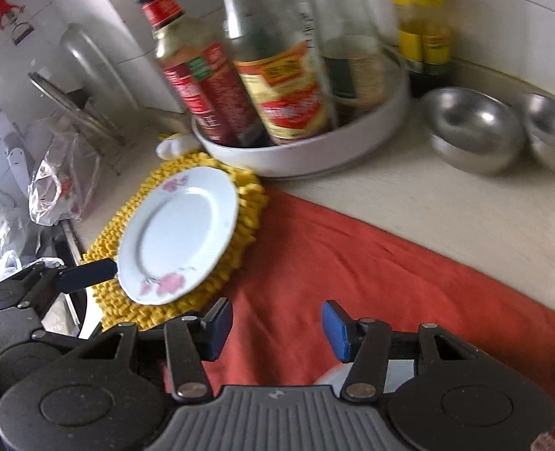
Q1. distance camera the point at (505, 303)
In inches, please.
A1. Estimated at 6.7 inches.

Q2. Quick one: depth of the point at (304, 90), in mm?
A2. Roughly 224 millimeters.

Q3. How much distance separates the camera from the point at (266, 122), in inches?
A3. It's 10.5 inches away.

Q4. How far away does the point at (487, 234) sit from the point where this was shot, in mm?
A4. The point at (487, 234) sits about 213 millimeters away.

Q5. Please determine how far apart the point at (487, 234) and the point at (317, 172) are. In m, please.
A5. They're about 0.188 meters apart.

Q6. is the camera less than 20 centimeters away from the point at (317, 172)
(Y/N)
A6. N

